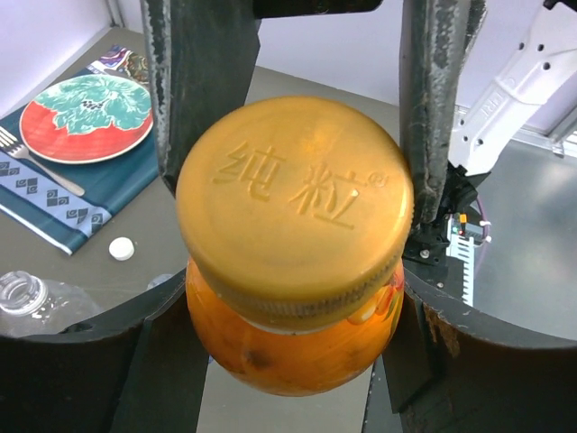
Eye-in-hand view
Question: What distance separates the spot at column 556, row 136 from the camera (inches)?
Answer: 28.8 inches

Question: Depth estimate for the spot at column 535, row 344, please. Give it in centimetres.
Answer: 6.3 centimetres

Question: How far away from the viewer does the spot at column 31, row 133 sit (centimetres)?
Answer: 58.7 centimetres

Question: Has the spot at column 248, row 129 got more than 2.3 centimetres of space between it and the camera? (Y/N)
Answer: Y

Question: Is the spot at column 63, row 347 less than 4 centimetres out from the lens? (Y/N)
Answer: N

